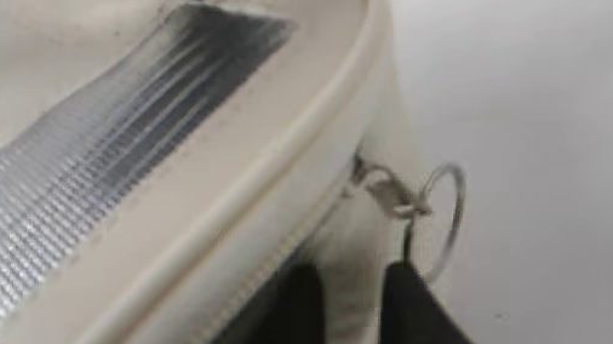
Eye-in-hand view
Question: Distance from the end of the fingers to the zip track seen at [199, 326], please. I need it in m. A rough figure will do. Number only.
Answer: 0.04

